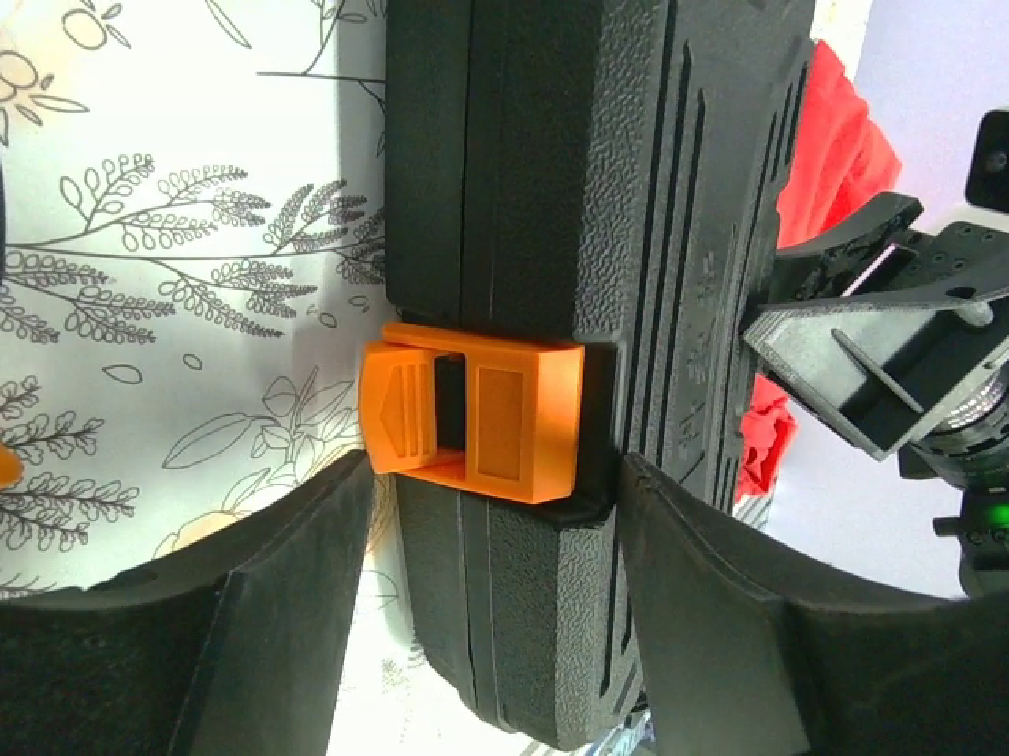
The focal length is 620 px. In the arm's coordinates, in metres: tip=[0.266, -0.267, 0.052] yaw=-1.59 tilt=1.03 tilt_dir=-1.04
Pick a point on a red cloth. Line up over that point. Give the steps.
Red cloth: at (845, 164)
Where the gripper would land: (494, 463)
Gap right in the picture: about 0.427 m
Gap up in the picture: about 0.048 m
Picture right, in the arm's axes = (cos(yaw), sin(yaw)) = (cos(-1.59), sin(-1.59)) = (-0.019, -1.000)
Picture up, in the arm's axes = (-sin(yaw), cos(yaw)) = (1.000, -0.019)
Move = gap right * picture right + gap up * picture up = 0.427 * (-0.019, -1.000) + 0.048 * (1.000, -0.019) = (0.040, -0.428) m
Goal = tip + move = (0.266, -0.267) + (0.040, -0.428) = (0.306, -0.695) m
Distance to move = sqrt(0.040^2 + (-0.428)^2) = 0.430 m
Lined up to begin with (within 0.02 m)? 0.430 >= 0.02, so no
